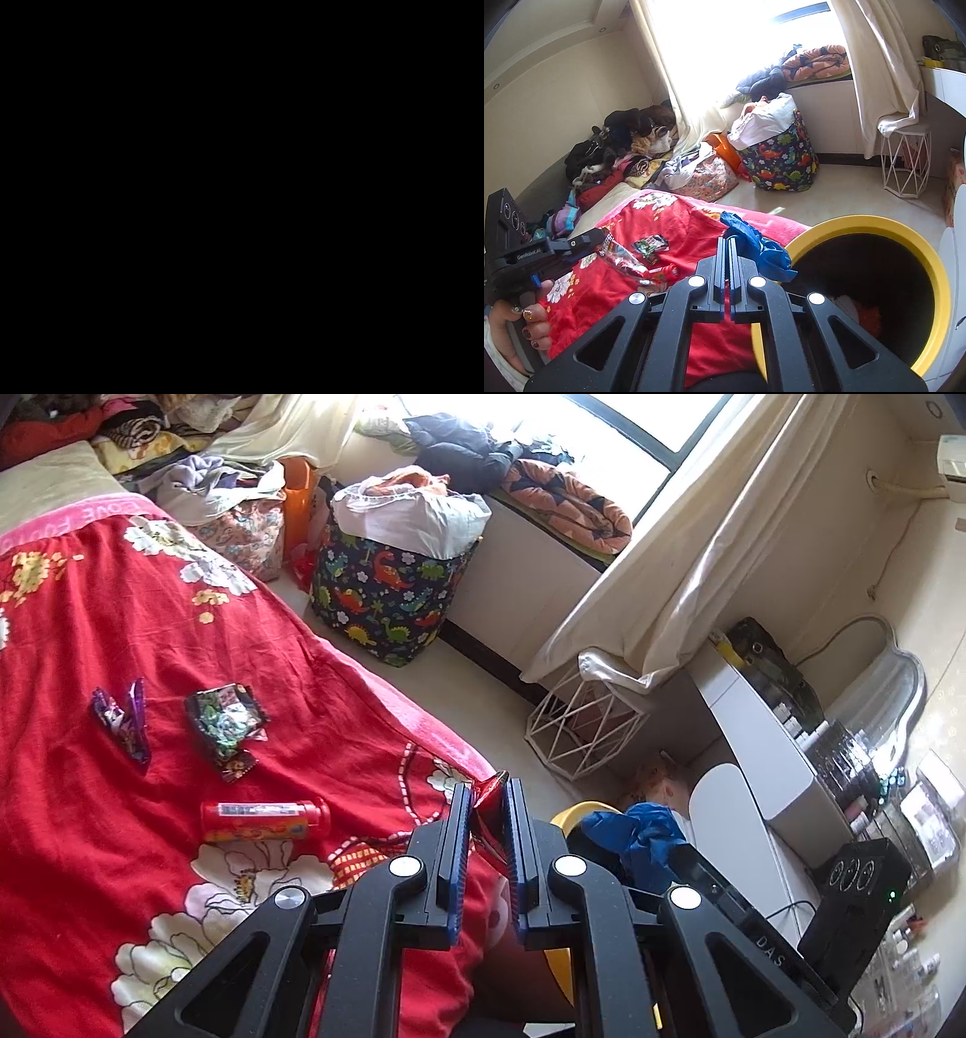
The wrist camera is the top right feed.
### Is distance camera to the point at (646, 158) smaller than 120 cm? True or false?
False.

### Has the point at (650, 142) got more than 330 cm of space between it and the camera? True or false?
False.

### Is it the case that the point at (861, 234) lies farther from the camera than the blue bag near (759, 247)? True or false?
True.

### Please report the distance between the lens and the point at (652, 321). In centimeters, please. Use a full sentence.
Measured from the camera, the point at (652, 321) is 6.2 cm away.

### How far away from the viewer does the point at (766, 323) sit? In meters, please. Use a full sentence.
Looking through the camera, the point at (766, 323) is about 0.060 m away.

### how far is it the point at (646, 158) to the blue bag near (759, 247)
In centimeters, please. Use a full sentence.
The estimated distance from the blue bag near (759, 247) to the point at (646, 158) is 181.9 cm.

